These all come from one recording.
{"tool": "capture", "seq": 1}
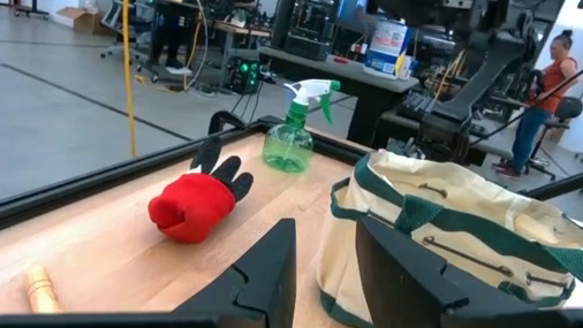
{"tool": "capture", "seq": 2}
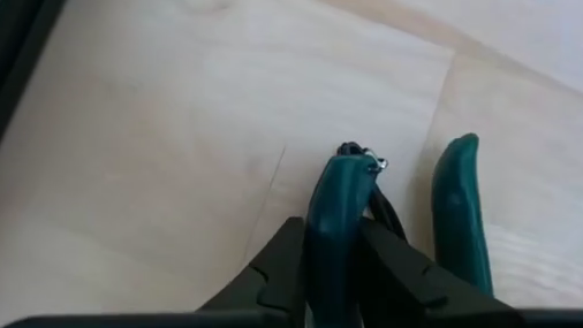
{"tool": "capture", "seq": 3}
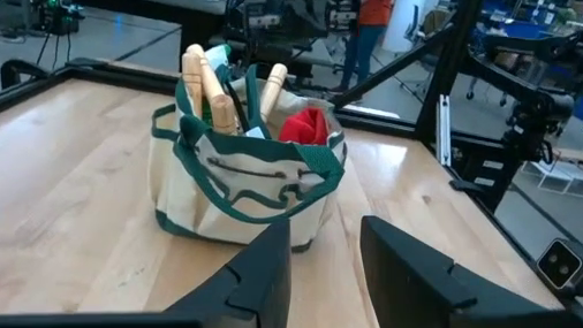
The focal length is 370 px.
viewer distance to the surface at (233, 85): 39.2cm
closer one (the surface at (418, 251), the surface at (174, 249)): The surface at (418, 251)
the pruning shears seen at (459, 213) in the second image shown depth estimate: 9.2cm
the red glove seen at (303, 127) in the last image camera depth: 33.9cm
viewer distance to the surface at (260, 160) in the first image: 66.3cm
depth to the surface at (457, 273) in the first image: 7.0cm
